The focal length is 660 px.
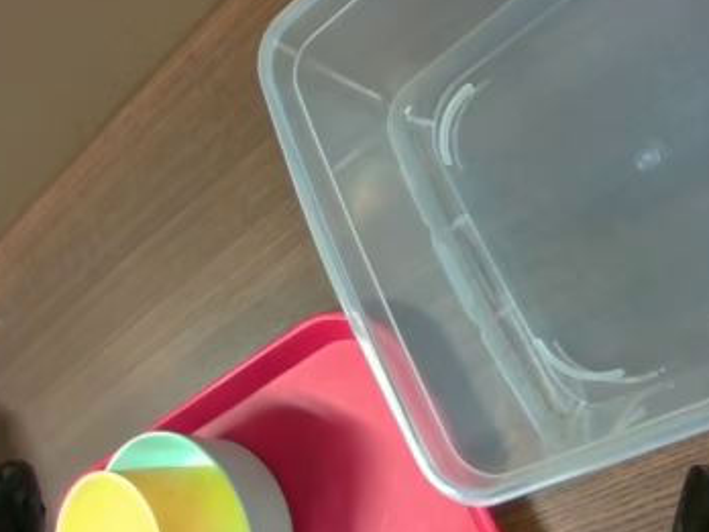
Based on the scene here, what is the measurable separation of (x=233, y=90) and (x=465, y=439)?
262 millimetres

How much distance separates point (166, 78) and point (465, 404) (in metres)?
0.282

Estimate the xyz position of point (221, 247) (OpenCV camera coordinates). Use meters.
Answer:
(-0.079, -0.011, 0.392)

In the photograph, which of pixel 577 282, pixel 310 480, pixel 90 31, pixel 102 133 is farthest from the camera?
pixel 102 133

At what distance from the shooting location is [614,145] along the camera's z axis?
0.894 feet

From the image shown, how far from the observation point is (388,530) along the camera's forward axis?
0.320 meters

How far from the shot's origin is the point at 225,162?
0.395 metres

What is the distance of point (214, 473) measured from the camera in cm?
33.0

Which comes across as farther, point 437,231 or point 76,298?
point 76,298

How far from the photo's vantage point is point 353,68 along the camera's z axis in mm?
283

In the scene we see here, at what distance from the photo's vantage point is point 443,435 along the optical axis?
0.207 m

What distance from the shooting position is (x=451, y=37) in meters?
0.297

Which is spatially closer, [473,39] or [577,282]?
[577,282]

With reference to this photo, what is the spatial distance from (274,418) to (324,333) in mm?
61

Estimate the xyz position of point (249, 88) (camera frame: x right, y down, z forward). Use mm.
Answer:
(-61, -104, 387)

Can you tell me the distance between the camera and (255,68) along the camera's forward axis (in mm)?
386

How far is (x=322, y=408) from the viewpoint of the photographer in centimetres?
34.3

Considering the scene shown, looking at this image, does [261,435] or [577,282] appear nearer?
[577,282]

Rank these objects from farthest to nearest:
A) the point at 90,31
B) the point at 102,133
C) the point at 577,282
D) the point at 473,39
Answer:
the point at 102,133, the point at 90,31, the point at 473,39, the point at 577,282

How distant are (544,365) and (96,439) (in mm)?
309

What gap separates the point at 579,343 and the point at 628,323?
2.1 centimetres

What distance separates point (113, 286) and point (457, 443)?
0.306 meters

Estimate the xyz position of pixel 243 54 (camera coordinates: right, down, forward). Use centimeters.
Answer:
(-6.6, -12.6, 39.1)
